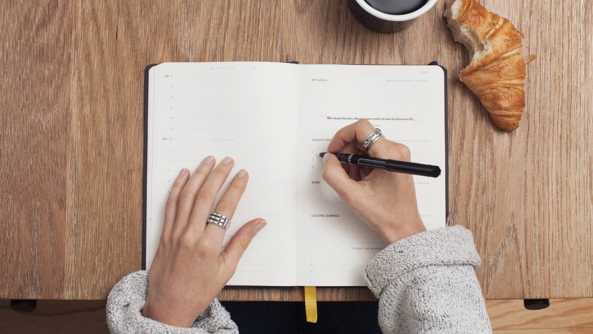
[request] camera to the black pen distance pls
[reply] 36.2cm
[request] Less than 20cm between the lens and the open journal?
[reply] No
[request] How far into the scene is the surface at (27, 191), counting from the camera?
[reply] 42.3cm
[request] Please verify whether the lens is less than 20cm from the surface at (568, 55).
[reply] No
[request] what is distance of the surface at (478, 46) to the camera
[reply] 41.2cm
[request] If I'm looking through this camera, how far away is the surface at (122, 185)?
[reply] 42.4cm
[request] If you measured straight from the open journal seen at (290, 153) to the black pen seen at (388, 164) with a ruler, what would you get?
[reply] 10.4cm
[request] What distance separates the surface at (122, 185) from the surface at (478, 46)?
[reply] 38.3cm
